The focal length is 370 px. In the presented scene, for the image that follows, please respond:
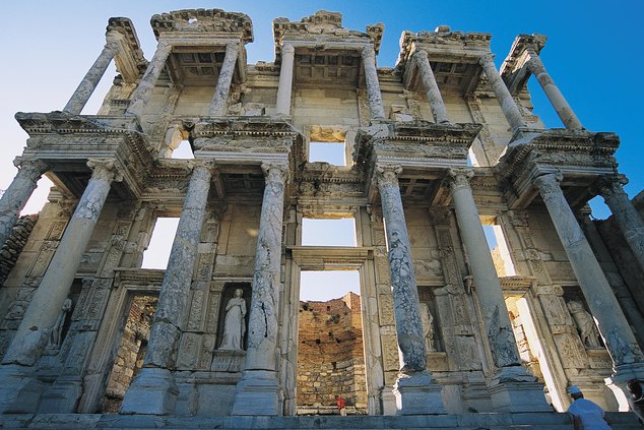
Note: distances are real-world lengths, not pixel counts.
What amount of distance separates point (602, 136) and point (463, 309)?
6.80 m

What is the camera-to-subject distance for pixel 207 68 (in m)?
15.8

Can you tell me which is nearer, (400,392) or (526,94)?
(400,392)

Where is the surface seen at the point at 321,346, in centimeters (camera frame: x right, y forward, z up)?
(-2, 1834, -640)

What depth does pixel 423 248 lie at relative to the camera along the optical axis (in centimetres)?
1203

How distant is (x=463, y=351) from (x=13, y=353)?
10.7 m

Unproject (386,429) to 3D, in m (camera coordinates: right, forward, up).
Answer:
(1.12, 6.51, -3.72)

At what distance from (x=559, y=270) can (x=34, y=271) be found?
625 inches

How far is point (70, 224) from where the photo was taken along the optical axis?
9575mm

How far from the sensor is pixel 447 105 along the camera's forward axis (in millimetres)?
16164

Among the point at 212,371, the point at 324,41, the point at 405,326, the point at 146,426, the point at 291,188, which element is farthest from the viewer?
the point at 324,41

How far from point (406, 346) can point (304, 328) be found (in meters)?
11.4

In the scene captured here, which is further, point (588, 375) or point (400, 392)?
point (588, 375)

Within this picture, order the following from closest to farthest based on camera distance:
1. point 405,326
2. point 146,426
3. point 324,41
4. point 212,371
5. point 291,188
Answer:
point 146,426
point 405,326
point 212,371
point 291,188
point 324,41

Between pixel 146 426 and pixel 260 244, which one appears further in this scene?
pixel 260 244

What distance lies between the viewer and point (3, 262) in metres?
10.9

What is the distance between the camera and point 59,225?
12.0 meters

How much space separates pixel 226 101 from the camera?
41.3 feet

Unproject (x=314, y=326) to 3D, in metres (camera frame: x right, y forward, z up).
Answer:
(-0.38, 18.77, -5.59)

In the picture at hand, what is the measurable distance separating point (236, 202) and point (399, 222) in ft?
19.1

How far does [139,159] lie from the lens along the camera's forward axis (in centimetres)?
1189

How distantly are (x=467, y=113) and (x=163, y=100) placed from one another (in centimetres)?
1280

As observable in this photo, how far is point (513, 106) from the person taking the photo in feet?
42.2
